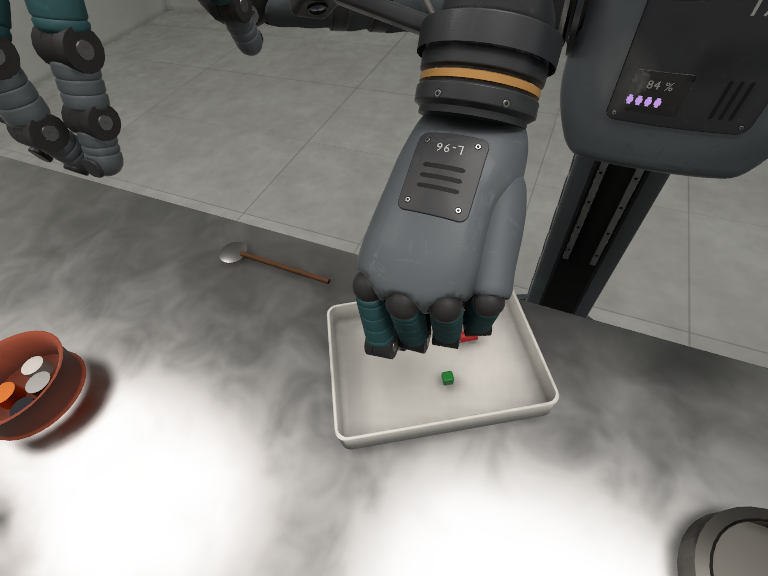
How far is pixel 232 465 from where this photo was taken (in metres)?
0.33

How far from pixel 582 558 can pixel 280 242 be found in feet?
1.36

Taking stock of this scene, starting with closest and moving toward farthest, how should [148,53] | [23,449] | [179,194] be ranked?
1. [23,449]
2. [179,194]
3. [148,53]

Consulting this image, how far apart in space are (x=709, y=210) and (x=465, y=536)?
187.4 centimetres

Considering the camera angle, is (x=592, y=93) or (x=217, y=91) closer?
(x=592, y=93)

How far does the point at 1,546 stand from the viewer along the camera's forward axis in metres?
0.31

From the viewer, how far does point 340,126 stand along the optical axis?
2.21 metres

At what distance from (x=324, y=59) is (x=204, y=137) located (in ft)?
3.50

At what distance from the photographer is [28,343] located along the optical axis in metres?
0.39

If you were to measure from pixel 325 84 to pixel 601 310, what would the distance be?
2.13 meters

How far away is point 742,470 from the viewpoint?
0.968ft

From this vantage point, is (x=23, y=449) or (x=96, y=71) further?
(x=23, y=449)

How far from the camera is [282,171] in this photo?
2002 mm

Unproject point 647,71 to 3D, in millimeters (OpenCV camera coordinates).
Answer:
(244, -200, 365)

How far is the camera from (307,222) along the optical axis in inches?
69.13

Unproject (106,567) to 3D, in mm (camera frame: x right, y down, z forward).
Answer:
(-206, 208, 293)

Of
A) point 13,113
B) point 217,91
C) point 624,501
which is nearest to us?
point 13,113

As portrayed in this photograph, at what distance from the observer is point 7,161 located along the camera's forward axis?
65.5 centimetres

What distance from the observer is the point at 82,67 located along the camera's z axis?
0.15 meters

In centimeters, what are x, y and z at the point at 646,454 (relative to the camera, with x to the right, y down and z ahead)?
(20.4, 13.0, 30.7)

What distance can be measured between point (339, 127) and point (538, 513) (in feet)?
7.28

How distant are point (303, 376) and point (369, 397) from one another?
6.8 centimetres
